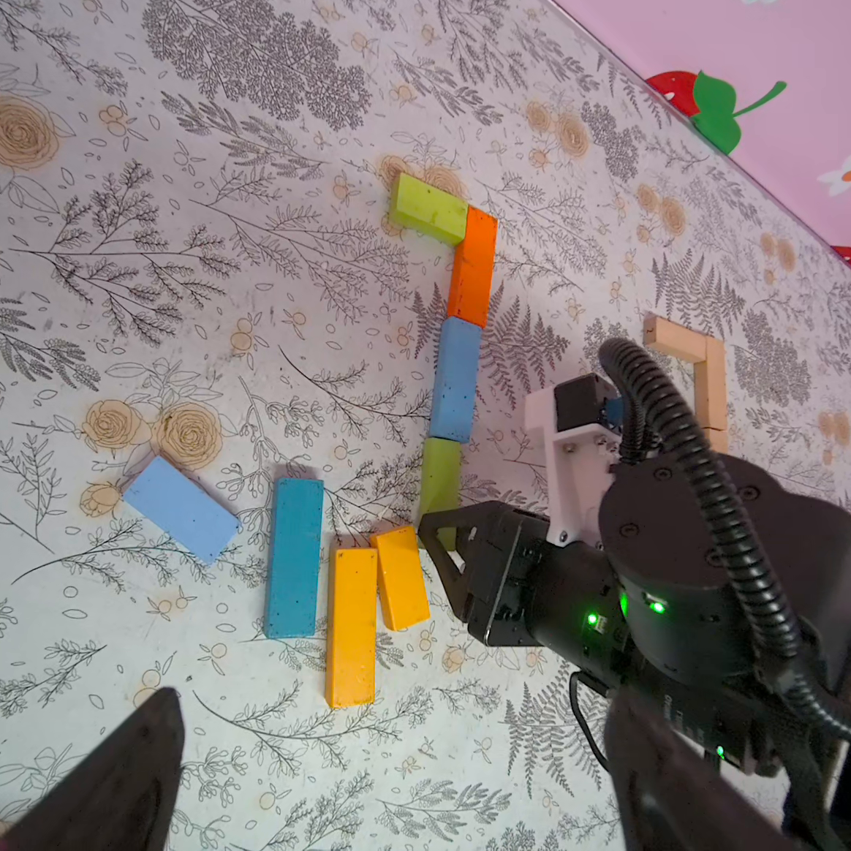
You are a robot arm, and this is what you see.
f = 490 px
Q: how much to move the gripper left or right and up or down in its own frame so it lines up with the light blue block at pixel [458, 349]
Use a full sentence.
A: It's 4.4 centimetres right and 2.8 centimetres down in the gripper's frame.
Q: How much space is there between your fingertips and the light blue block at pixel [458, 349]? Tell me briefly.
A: 29.4 centimetres, roughly.
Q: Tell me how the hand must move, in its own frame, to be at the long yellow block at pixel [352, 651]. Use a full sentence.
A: The gripper should go 2.9 centimetres left, 16.7 centimetres down and 15.3 centimetres forward.
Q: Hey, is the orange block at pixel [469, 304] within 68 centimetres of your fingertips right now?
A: Yes
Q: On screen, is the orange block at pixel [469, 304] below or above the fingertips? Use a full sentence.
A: In the picture, the orange block at pixel [469, 304] is above the fingertips.
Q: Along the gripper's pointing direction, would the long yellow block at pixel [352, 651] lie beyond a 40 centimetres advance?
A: No
